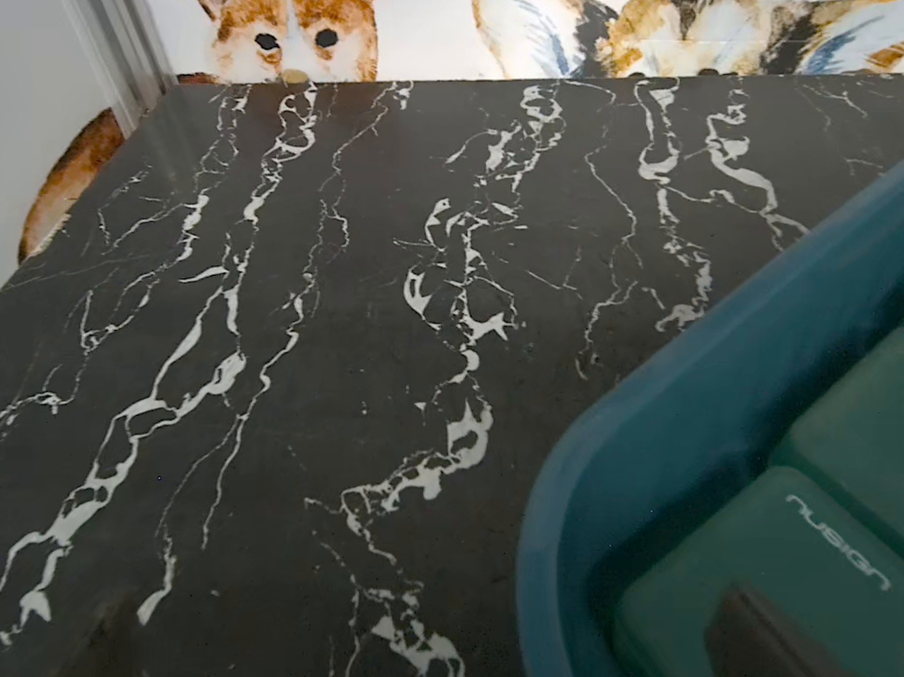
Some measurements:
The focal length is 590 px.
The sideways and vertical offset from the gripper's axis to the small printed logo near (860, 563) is 11 centimeters to the right and 4 centimeters down.
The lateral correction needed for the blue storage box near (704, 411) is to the right.
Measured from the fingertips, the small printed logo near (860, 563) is 12 centimeters away.
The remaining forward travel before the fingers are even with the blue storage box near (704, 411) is 6 centimeters.
